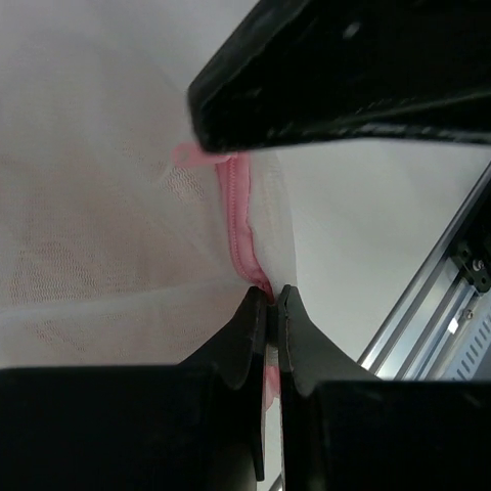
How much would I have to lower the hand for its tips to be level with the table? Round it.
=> The drop is 14cm.
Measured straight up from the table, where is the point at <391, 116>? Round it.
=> Its height is 23cm.
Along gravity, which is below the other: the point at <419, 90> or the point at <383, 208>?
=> The point at <383, 208> is lower.
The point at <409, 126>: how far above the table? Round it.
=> Its height is 23cm.
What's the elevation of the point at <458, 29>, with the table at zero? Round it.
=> It's 24cm up.
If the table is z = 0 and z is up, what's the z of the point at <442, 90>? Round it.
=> Its height is 23cm.
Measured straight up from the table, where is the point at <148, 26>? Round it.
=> Its height is 0cm.
